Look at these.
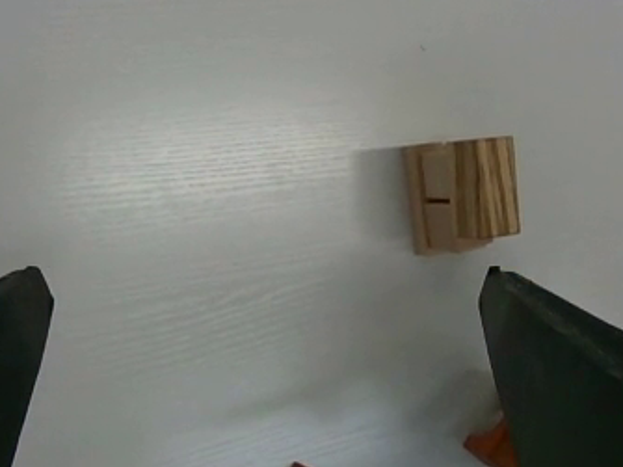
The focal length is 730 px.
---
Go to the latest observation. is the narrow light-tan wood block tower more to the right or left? right
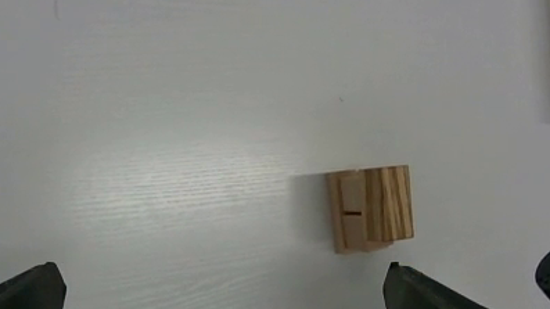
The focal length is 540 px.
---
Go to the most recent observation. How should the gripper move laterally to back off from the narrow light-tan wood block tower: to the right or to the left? left
